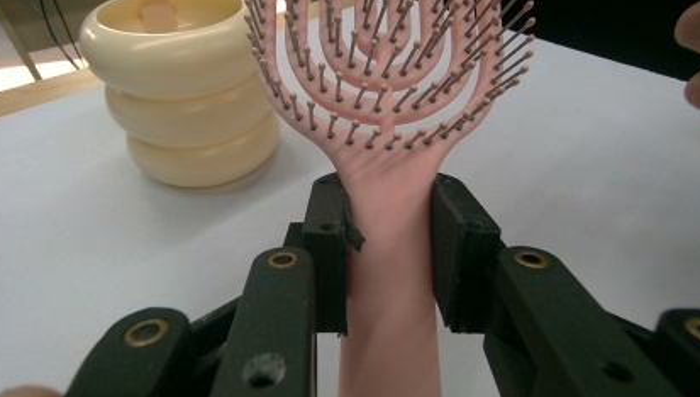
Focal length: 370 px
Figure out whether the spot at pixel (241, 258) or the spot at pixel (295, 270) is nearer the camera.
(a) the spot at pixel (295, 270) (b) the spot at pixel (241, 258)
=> a
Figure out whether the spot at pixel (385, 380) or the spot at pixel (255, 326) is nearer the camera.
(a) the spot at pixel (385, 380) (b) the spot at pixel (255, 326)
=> b
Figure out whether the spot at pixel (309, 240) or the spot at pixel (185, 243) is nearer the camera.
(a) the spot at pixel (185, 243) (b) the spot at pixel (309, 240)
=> b
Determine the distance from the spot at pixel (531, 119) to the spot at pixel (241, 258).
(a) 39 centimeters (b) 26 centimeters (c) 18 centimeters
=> b
